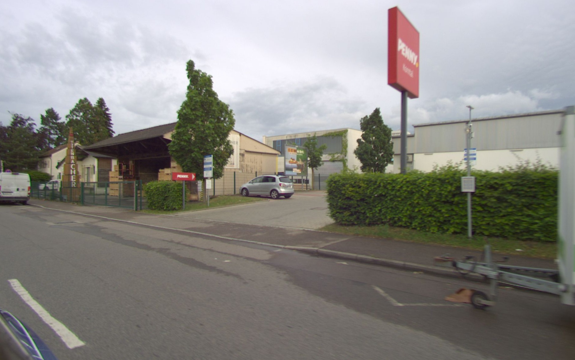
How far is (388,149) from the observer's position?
132 feet

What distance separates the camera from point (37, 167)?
62.0 meters

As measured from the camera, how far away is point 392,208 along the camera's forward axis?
9157 millimetres

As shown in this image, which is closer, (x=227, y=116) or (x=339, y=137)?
(x=227, y=116)

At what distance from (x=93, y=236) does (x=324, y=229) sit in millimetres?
7442

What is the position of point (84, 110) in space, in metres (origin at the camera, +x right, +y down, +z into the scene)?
(-50.70, -16.98, 77.72)

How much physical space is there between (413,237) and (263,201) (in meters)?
12.9

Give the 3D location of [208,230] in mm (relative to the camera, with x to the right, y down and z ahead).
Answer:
(-2842, 1771, 11317)

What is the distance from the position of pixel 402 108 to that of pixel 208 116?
13206 mm

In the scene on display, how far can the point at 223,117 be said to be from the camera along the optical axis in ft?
62.9

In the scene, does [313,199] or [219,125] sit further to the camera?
[313,199]

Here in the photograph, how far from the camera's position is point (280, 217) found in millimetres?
13606

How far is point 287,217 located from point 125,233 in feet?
20.4

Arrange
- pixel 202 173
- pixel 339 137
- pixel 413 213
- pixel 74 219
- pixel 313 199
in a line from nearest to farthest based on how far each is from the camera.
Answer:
pixel 413 213 < pixel 74 219 < pixel 202 173 < pixel 313 199 < pixel 339 137

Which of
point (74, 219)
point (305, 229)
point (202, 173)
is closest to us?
point (305, 229)

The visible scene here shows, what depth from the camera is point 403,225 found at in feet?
29.5

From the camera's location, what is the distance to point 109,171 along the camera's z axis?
42.1 metres

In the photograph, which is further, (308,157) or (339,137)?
(339,137)

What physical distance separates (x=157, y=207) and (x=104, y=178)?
1158 inches

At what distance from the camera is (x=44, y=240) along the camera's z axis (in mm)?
8999

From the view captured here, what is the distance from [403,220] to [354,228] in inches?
64.6

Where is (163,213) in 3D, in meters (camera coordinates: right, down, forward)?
(-6.91, 1.79, 17.46)

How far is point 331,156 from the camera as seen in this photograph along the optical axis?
169 ft
